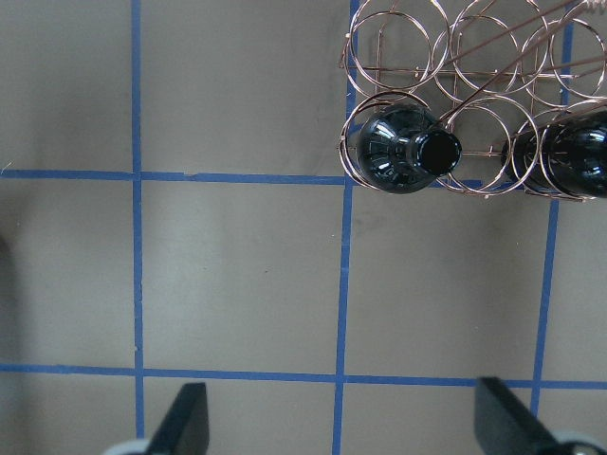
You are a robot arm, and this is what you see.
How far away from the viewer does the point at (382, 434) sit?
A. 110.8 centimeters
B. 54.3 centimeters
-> B.
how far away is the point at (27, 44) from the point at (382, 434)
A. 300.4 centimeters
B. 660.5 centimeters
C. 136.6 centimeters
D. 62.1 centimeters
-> D.
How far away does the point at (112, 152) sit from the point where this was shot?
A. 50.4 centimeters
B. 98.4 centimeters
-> A.
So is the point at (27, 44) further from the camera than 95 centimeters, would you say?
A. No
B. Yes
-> A.
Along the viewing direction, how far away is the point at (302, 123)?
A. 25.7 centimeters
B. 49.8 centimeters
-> B.
